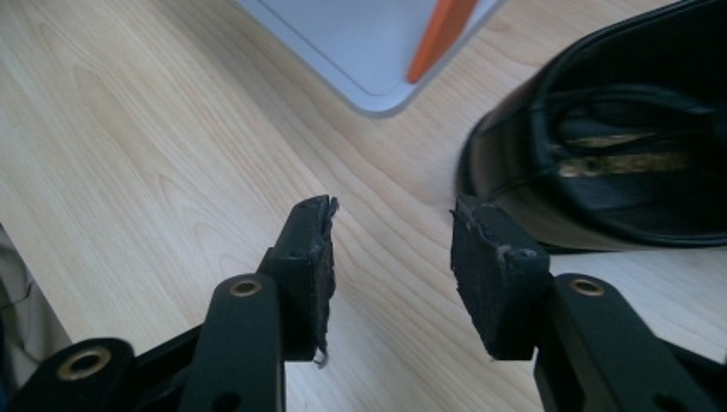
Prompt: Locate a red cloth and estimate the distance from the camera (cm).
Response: not in view

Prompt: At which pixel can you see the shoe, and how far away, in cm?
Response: column 618, row 155, 19cm

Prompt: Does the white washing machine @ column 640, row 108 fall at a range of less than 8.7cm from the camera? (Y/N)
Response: white washing machine not visible

